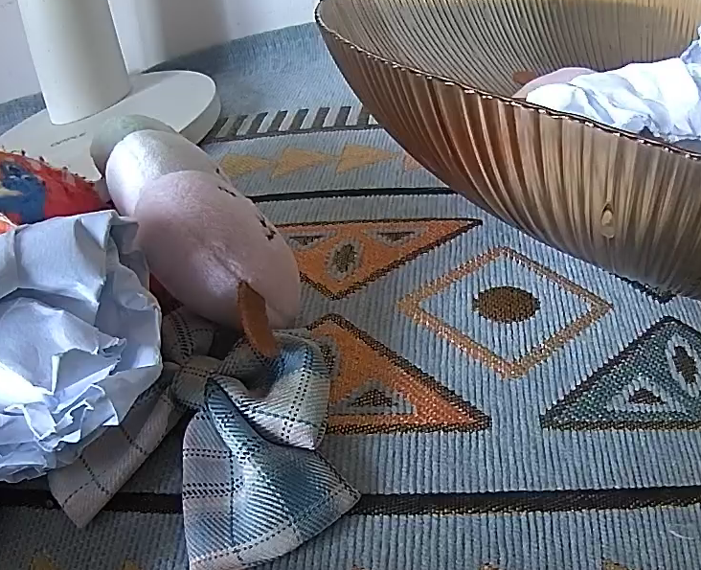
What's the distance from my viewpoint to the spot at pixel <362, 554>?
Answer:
11.3 centimetres
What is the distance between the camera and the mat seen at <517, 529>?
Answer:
11.4 centimetres
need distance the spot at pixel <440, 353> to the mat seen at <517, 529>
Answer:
5.4 centimetres
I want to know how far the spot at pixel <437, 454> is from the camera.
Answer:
13.1 centimetres
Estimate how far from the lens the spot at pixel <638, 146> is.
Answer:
9.5 centimetres
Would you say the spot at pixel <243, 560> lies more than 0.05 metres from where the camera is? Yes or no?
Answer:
yes
